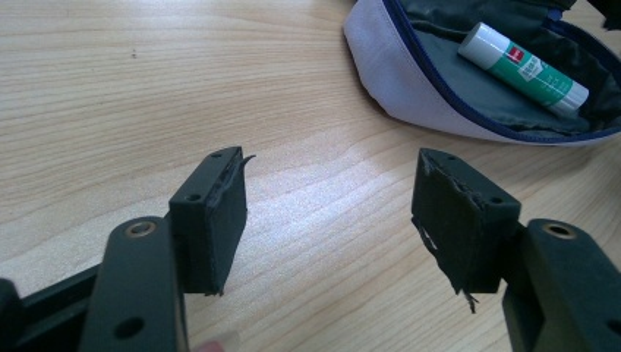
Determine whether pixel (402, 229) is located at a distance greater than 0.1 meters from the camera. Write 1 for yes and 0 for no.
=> 1
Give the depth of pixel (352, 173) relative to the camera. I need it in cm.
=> Around 16.6 centimeters.
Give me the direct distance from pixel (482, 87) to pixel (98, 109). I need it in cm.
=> ~24.3 centimeters
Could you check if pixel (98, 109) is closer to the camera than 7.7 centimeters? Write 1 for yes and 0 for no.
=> 0
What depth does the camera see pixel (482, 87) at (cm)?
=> Estimated at 23.5 centimeters.
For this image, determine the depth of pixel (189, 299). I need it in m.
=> 0.114 meters.
